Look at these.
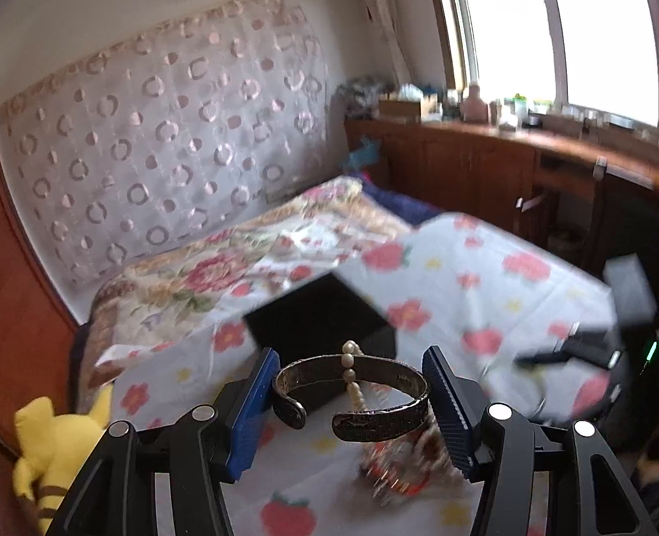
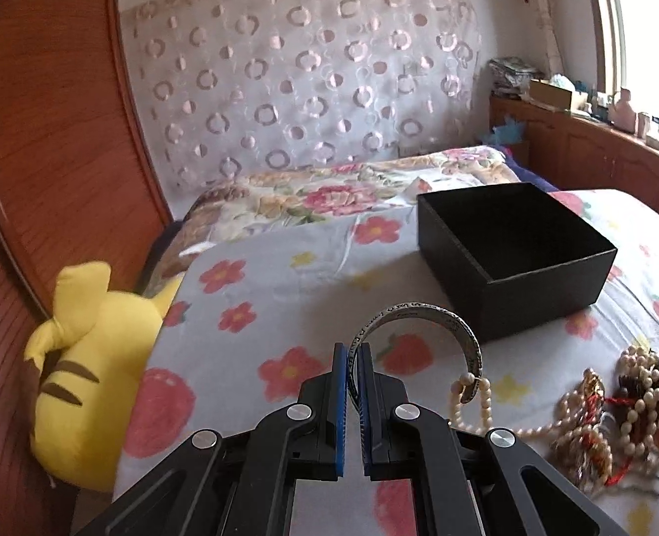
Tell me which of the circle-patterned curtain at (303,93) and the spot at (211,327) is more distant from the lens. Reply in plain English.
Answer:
The circle-patterned curtain at (303,93) is the farther one.
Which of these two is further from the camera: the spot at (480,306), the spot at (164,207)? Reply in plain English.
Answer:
The spot at (164,207) is deeper.
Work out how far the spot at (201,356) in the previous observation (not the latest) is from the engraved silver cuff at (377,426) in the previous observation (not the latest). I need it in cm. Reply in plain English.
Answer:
approx 35.9 cm
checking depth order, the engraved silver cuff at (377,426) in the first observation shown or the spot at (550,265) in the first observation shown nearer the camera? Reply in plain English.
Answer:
It's the engraved silver cuff at (377,426) in the first observation shown.
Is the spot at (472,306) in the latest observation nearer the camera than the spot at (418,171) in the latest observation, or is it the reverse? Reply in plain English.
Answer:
The spot at (472,306) in the latest observation is in front.
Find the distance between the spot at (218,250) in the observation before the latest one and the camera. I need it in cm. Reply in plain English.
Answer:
124.4 cm, roughly.
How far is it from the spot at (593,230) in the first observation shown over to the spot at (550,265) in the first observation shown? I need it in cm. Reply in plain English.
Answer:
roughly 48.4 cm
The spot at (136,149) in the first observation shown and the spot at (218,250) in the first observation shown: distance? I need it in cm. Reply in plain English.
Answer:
Roughly 105.3 cm.
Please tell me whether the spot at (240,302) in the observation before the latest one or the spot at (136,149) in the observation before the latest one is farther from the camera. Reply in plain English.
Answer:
The spot at (136,149) in the observation before the latest one is deeper.
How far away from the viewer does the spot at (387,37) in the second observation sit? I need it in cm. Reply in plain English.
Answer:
Roughly 150.9 cm from the viewpoint.
